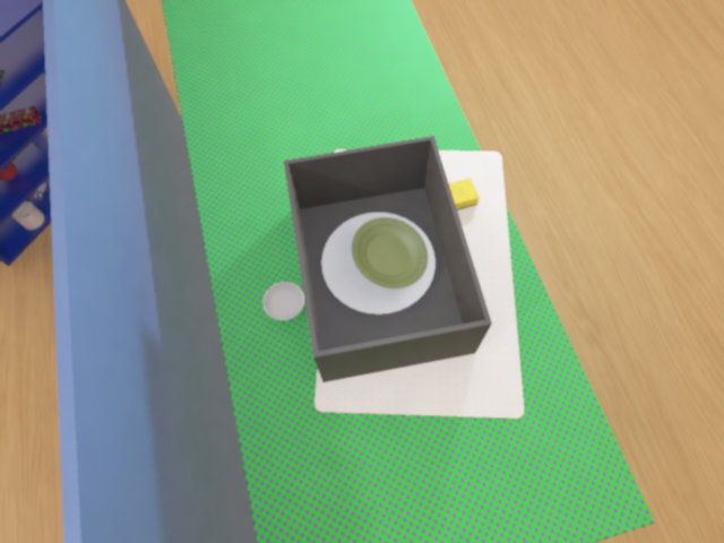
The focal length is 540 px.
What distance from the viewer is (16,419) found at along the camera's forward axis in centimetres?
182.0

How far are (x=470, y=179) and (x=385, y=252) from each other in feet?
0.854

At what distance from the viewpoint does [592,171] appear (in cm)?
218.8

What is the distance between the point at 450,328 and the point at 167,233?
895 millimetres

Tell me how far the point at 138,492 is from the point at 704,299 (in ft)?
6.338

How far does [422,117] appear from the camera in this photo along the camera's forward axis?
1312mm

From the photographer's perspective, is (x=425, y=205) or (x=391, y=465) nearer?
(x=391, y=465)

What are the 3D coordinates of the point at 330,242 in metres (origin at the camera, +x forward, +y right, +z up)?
(1.141, -0.065, 0.060)

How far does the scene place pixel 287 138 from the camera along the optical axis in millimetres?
1294

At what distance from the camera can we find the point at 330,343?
3.505 ft

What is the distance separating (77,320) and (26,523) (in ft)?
4.285

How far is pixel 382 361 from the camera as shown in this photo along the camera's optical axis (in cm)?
98.2

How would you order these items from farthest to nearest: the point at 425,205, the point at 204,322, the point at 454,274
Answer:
the point at 204,322, the point at 425,205, the point at 454,274

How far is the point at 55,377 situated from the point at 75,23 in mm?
1240

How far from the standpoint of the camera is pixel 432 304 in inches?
43.21

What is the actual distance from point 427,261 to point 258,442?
1.575ft

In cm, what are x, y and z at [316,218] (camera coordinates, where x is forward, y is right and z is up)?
(119.1, -10.0, 11.5)

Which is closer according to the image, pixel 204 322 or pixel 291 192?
pixel 291 192

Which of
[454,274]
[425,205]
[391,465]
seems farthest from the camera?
[425,205]

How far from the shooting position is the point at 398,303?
108.2cm

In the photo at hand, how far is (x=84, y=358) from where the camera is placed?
2.531ft

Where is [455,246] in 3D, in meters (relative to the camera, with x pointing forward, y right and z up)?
(1.025, 0.176, 0.048)

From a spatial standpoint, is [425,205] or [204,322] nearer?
[425,205]
